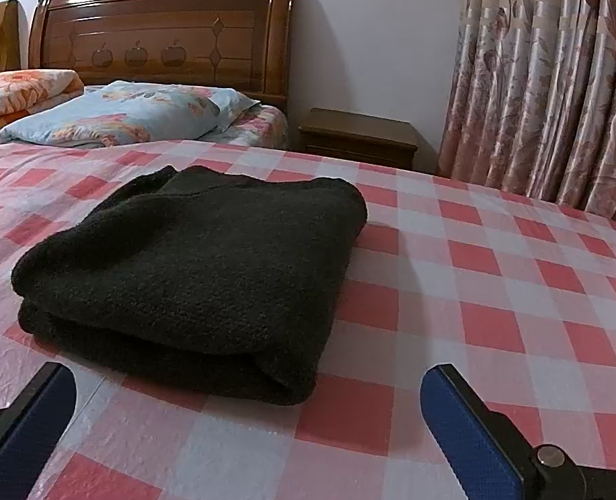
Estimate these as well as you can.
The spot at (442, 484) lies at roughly 20.1 centimeters from the camera.
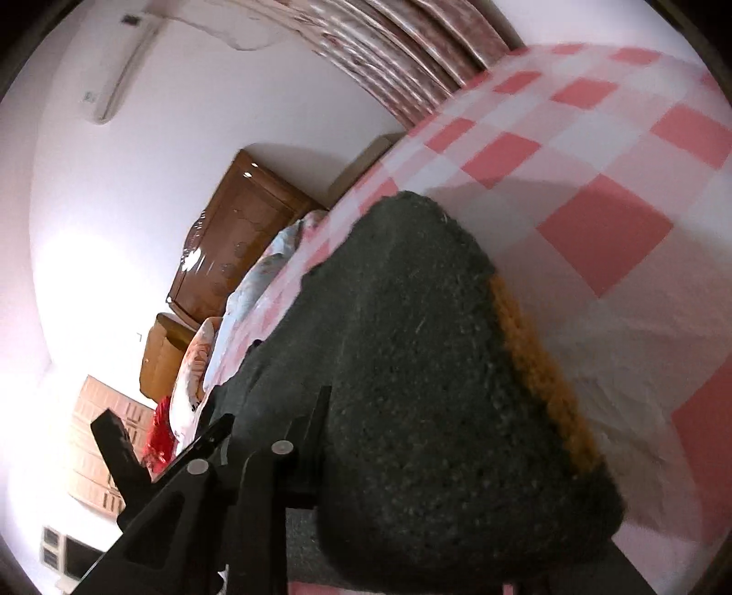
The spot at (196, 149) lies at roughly 131.3 centimeters from the camera.
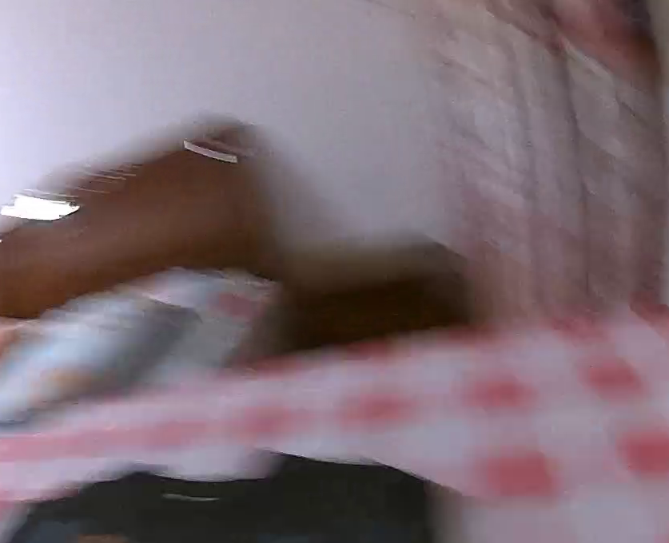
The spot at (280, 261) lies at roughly 190.8 centimeters from the camera.
